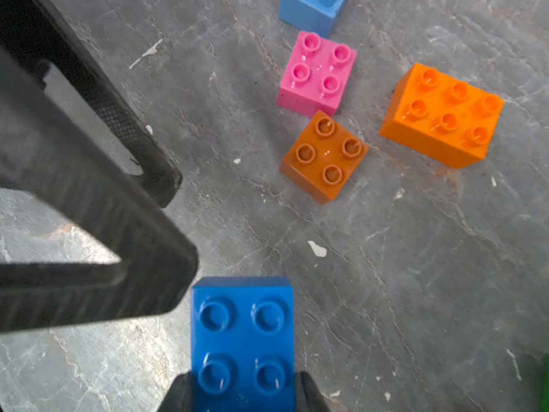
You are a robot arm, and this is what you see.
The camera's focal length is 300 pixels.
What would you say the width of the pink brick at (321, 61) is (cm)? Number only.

3.0

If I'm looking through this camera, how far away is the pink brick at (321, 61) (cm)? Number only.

15.4

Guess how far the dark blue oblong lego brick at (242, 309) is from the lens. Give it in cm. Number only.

9.3

